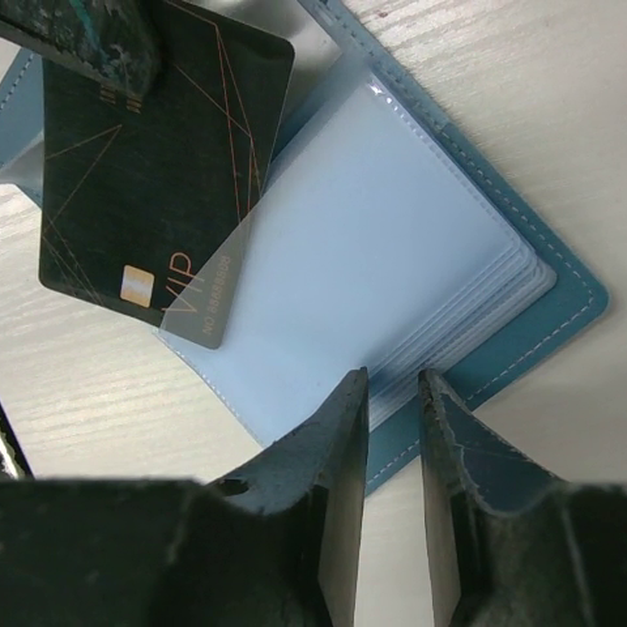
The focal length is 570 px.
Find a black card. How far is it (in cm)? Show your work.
Location: (157, 162)
Endpoints: (45, 132), (260, 192)
Apparent size = sqrt((260 - 45)^2 + (192 - 132)^2) = 223 px
True size ≈ 5.2 cm
Depth = focal length * true size / apparent size = 570 * 5.2 / 223 = 13.3 cm
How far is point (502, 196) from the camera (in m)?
0.136
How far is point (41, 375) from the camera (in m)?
0.191
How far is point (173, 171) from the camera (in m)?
0.137
